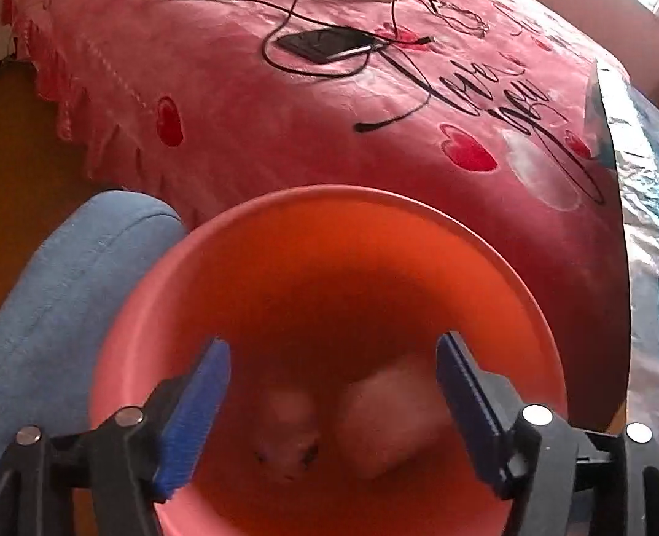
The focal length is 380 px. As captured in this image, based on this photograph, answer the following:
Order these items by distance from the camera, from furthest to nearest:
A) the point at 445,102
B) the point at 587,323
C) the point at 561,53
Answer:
the point at 561,53 → the point at 445,102 → the point at 587,323

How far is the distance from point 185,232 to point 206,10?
291mm

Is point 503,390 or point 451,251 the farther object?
point 451,251

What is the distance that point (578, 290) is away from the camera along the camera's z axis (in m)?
0.238

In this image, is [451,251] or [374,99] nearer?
[451,251]

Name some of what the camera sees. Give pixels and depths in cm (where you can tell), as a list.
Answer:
- blue padded stool [49,310]: 15.7 cm
- orange-pink plastic bin [491,273]: 20.3 cm
- pink bed [338,88]: 29.8 cm
- pouch [285,433]
- carton [393,426]
- phone [328,45]: 35.3 cm

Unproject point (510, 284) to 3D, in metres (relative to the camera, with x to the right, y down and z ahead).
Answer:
(0.103, 0.010, 0.198)

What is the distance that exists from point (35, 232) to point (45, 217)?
0.044m

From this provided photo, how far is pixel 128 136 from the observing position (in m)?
0.431

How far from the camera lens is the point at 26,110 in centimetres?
79.9

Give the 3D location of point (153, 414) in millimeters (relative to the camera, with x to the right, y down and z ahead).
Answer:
(-41, 34, 76)

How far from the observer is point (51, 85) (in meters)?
0.536

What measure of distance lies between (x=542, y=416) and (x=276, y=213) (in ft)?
0.485

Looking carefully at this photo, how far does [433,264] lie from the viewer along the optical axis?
0.723 ft

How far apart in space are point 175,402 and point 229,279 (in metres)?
0.104

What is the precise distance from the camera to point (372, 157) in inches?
10.70

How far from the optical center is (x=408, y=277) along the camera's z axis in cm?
22.7

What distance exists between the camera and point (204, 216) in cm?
38.6
